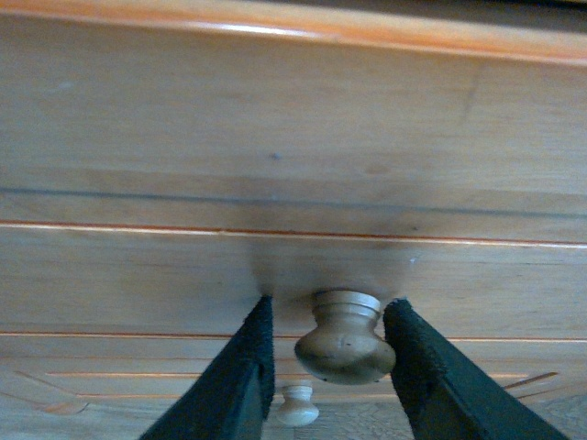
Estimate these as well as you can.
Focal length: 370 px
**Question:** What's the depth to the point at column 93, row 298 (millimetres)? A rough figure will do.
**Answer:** about 90 millimetres

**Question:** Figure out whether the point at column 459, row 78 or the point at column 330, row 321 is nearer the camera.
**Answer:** the point at column 459, row 78

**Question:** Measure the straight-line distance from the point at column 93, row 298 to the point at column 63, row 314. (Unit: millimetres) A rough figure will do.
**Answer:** about 19 millimetres

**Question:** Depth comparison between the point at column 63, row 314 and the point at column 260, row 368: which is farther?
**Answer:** the point at column 63, row 314

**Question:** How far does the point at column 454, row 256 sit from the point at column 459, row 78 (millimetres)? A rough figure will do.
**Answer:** about 40 millimetres

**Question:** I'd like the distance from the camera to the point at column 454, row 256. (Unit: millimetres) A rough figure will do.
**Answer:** about 75 millimetres

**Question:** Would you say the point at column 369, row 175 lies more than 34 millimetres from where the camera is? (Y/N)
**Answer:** Y

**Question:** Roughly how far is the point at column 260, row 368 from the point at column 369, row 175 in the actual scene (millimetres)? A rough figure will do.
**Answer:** about 44 millimetres

